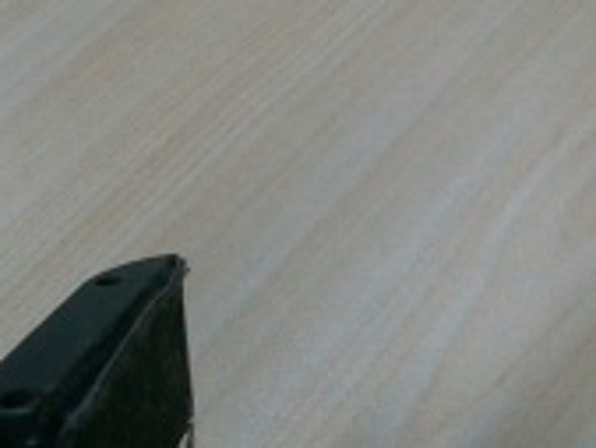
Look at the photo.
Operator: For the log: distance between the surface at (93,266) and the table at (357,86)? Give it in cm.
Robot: 7.0 centimetres
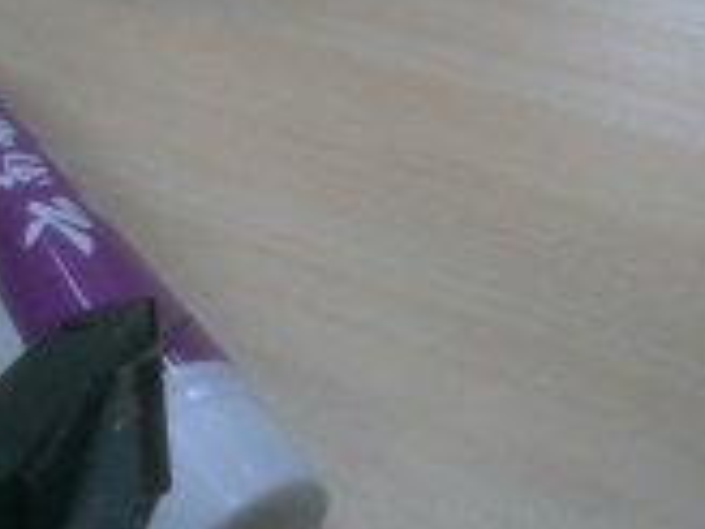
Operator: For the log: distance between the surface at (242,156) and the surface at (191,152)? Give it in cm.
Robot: 1.1 centimetres
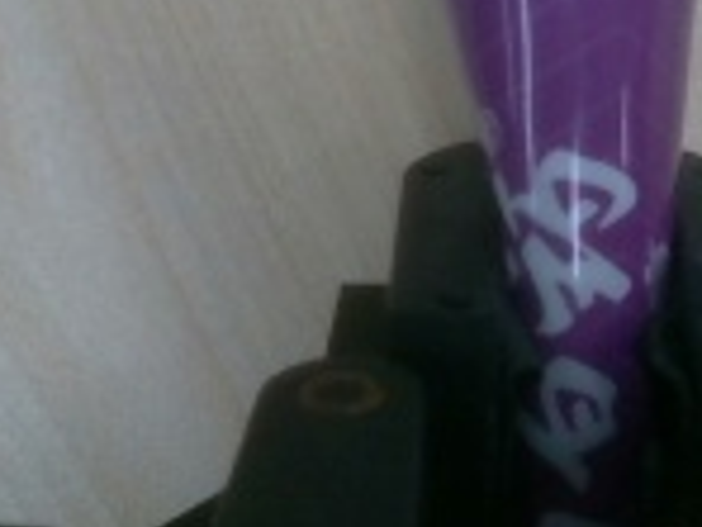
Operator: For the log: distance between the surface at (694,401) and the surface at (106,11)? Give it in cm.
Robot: 7.4 centimetres
